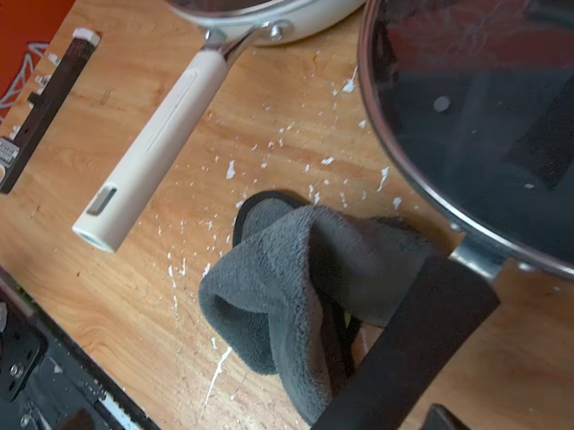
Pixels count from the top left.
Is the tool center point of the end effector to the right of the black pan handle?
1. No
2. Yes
1
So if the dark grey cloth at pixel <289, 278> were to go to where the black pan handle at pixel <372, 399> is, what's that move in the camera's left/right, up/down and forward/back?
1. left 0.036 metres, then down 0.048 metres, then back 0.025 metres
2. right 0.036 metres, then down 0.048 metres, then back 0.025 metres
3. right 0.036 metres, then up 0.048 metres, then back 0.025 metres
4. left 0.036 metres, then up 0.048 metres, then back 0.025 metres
2
